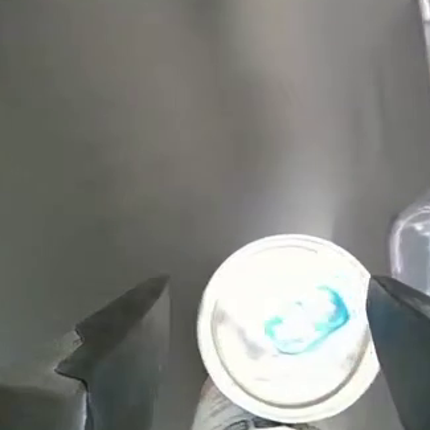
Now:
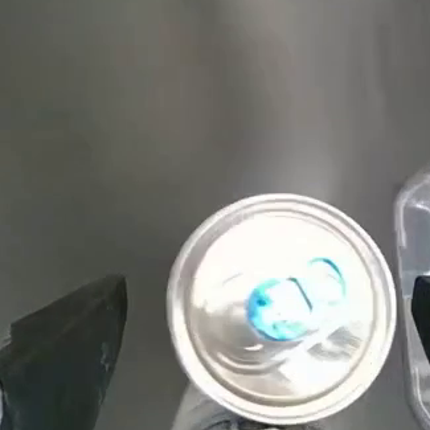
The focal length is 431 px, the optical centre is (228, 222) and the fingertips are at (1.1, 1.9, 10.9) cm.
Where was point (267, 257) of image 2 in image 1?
[279, 284]
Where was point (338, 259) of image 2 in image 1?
[336, 287]
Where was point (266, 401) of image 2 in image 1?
[277, 404]
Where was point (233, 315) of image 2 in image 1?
[252, 332]
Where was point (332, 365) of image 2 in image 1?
[331, 375]
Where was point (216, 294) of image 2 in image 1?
[238, 314]
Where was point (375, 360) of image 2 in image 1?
[368, 371]
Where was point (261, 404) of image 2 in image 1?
[273, 406]
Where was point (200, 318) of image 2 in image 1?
[224, 332]
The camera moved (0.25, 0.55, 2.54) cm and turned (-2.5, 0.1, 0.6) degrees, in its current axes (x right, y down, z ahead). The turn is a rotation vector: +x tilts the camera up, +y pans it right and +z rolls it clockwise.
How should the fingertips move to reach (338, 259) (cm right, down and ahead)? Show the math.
Match in image 1: (336, 287)
Lens distortion: small
Without the rotation = (336, 287) rotated by (2.5, -0.1, -0.6) degrees = (335, 267)
Shift in y = 267 - 259 = 8 px, too small to triangulate
Depth by eye ≈ 9.5 cm
Right of the camera = (x - centre x) * depth / focal length = (338 - 228) * 9.5 / 431 = 2.4 cm
Down from the camera = (y - centre y) * depth / focal length = (259 - 222) * 9.5 / 431 = 0.8 cm
Offset = (right, down, depth) - fingertips = (2.4, 0.8, 9.5) - (1.1, 1.9, 10.9) = (1.3, -1.1, -1.4) cm
Would the fingertips close on that exact spot? maybe
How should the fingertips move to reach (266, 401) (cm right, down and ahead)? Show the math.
Match in image 1: (277, 404)
Lens distortion: small
Without the rotation = (277, 404) rotated by (2.5, -0.1, -0.6) degrees = (277, 382)
Shift in y = 382 - 401 = -19 px
Pixels from centre = 382 - 222 = 160 px
Depth = (focal length * move down - pixels from centre * move ahead) / shift = (431 * 0.55 - 160 * 2.54) / (-19) = (237.05 - 406.4) / (-19) = -169.35 / (-19) = 8.9 cm
Right of the camera = (x - centre x) * depth / focal length = (266 - 228) * 8.9 / 431 = 0.8 cm
Down from the camera = (y - centre y) * depth / focal length = (401 - 222) * 8.9 / 431 = 3.7 cm
Offset = (right, down, depth) - fingertips = (0.8, 3.7, 8.9) - (1.1, 1.9, 10.9) = (-0.3, 1.8, -2.0) cm
Would the fingertips close on that exact spot? maybe
